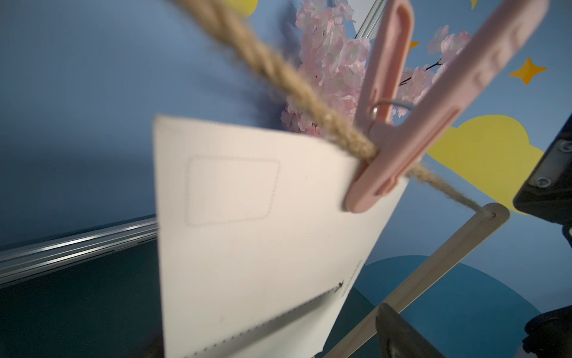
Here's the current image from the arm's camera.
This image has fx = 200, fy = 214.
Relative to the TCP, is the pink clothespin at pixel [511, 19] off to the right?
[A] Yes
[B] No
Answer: [A]
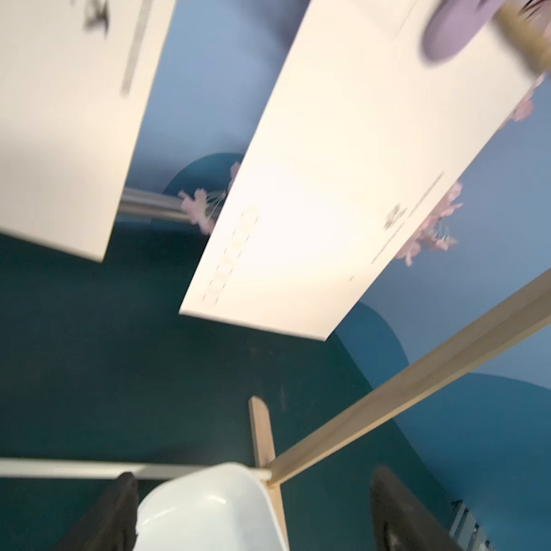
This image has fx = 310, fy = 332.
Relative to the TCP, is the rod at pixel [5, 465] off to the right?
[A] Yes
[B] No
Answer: [B]
